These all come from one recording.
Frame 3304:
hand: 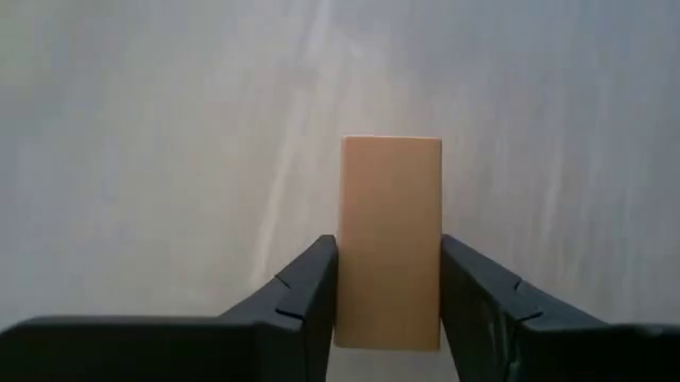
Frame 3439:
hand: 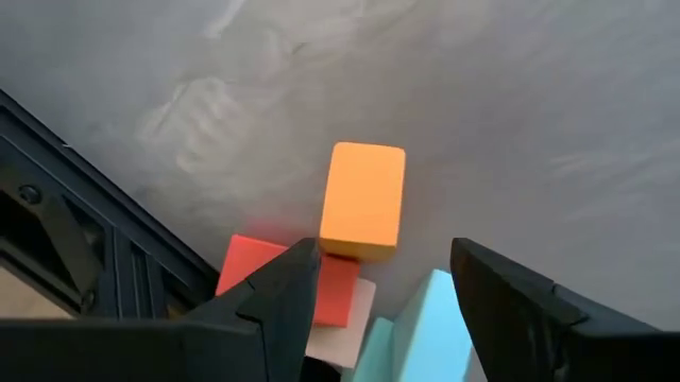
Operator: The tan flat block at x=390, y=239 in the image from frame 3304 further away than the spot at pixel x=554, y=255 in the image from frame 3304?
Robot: no
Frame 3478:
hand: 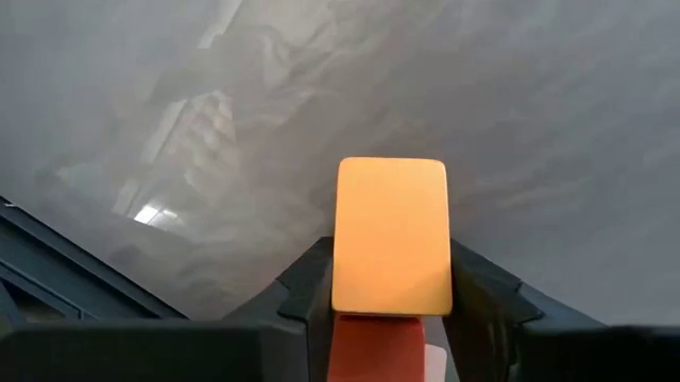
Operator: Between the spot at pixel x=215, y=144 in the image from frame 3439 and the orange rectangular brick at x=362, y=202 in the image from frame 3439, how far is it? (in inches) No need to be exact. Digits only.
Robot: 3
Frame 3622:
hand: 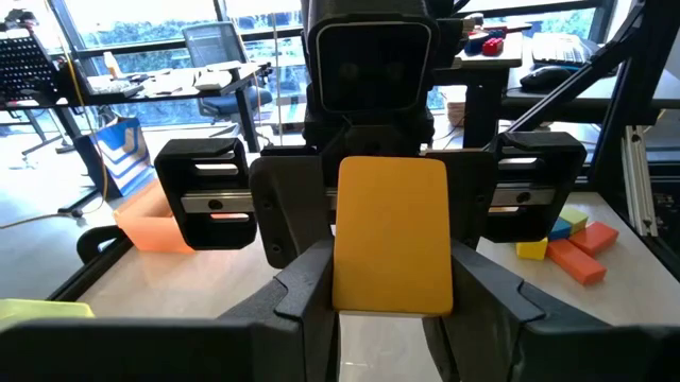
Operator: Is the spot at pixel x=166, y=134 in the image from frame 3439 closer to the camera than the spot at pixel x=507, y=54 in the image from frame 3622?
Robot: yes
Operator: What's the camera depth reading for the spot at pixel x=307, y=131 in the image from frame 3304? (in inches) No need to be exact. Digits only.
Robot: 6
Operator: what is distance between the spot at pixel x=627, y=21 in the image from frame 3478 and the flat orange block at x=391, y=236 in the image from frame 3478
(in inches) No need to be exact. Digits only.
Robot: 3
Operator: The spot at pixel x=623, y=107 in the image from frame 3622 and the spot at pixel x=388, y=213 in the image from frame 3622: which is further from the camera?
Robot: spot at pixel x=623, y=107 in the image from frame 3622
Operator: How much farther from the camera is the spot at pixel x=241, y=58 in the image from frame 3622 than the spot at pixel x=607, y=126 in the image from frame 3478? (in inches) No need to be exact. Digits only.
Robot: 116
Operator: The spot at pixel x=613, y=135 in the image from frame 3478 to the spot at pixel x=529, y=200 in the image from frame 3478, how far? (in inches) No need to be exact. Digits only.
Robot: 1
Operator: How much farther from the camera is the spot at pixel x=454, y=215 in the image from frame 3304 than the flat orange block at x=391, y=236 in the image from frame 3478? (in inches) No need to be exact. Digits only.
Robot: 2
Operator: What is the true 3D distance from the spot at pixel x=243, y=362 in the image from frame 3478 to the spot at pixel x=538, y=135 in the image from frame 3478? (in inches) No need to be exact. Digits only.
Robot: 3
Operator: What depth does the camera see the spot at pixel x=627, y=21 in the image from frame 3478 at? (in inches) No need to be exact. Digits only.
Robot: 3
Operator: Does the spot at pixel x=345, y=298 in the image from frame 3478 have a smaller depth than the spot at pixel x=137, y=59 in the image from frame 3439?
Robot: yes
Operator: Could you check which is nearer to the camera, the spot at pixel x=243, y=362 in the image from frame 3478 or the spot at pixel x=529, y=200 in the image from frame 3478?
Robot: spot at pixel x=243, y=362 in the image from frame 3478
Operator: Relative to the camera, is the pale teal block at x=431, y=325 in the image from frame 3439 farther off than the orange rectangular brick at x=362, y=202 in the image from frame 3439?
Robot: yes
